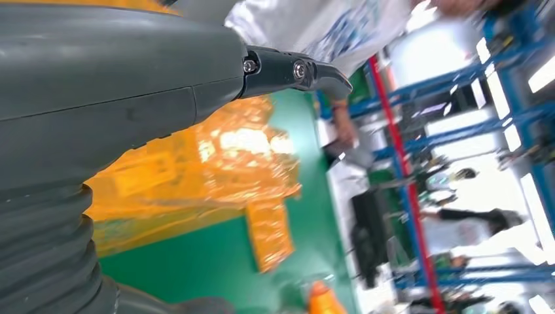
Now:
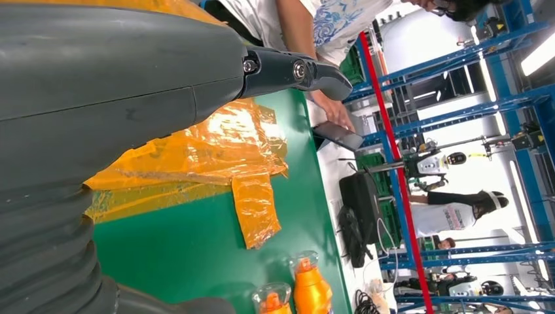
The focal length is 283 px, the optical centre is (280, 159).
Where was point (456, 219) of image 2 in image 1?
[470, 236]
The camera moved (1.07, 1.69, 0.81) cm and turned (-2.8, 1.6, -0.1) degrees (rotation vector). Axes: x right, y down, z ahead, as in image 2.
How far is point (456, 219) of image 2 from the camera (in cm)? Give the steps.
Match in image 1: (470, 236)
Lens distortion: small
Without the rotation = (470, 236) rotated by (2.8, -1.6, 0.1) degrees = (456, 220)
Parallax in y = 220 - 219 = 1 px, too small to triangulate
Depth ≈ 213.5 cm
